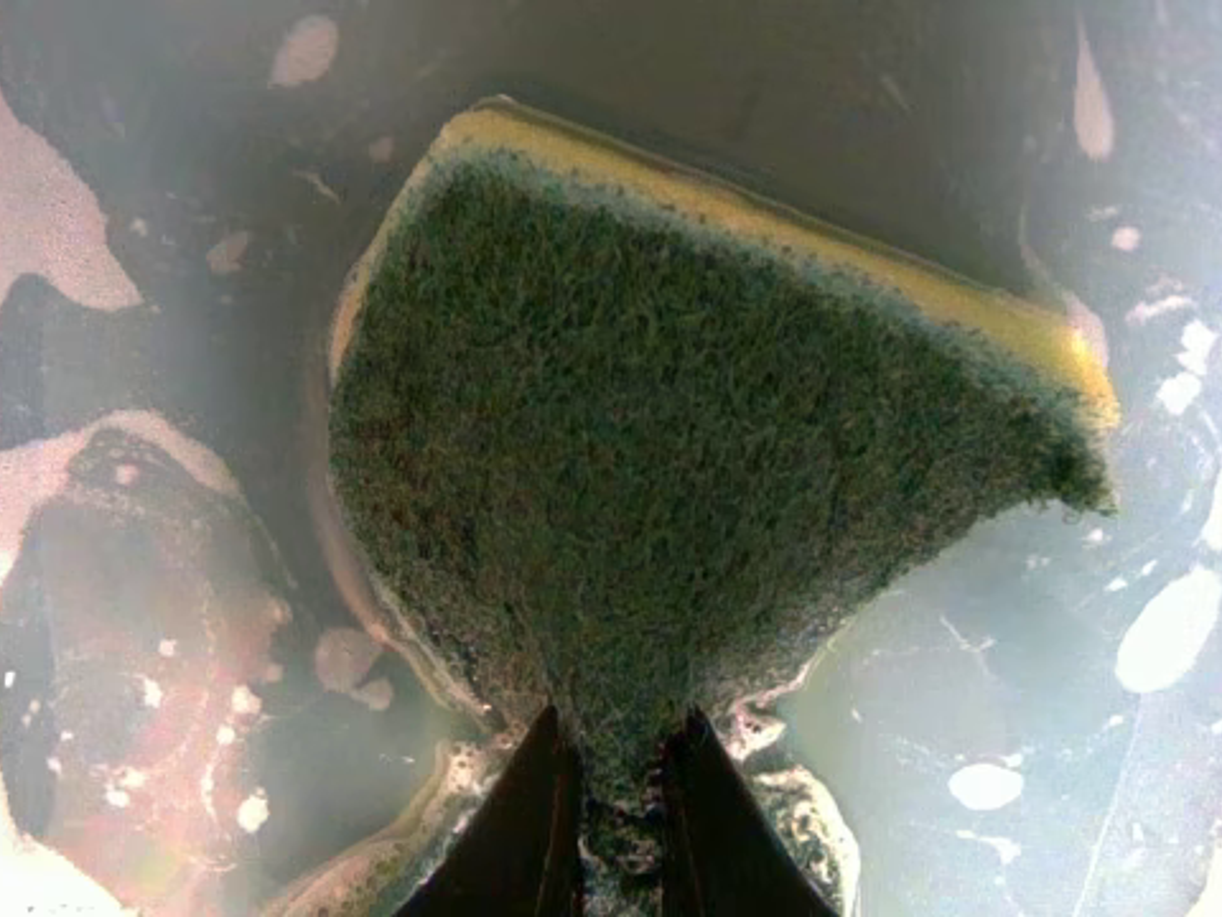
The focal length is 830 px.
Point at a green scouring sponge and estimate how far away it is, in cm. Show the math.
Position in the image: (691, 408)
Opposite edges: (585, 761), (799, 216)
Size in the image = sqrt((799 - 585)^2 + (761 - 216)^2) = 586 px
Actual size: about 6.2 cm
Distance = focal length * actual size / size in the image = 830 * 6.2 / 586 = 8.8 cm
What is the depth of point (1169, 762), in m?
0.107
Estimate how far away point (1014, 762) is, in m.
0.106
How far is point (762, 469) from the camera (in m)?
0.087
